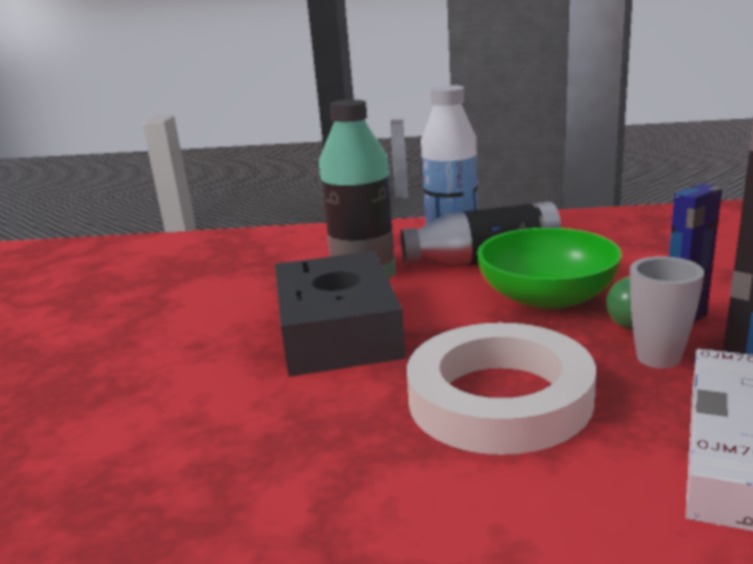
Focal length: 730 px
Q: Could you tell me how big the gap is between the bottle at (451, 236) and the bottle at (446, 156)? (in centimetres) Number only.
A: 0.6
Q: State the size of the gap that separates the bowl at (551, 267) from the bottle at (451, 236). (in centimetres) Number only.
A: 1.0
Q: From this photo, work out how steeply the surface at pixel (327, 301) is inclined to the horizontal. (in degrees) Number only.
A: 1
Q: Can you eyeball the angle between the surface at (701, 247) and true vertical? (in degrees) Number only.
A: 0
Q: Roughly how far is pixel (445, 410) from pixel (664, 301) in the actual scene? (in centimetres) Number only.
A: 15.9
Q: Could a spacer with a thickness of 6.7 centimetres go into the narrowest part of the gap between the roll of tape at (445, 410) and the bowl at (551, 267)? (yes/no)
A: No
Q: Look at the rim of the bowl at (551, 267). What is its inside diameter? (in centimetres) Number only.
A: 10.7
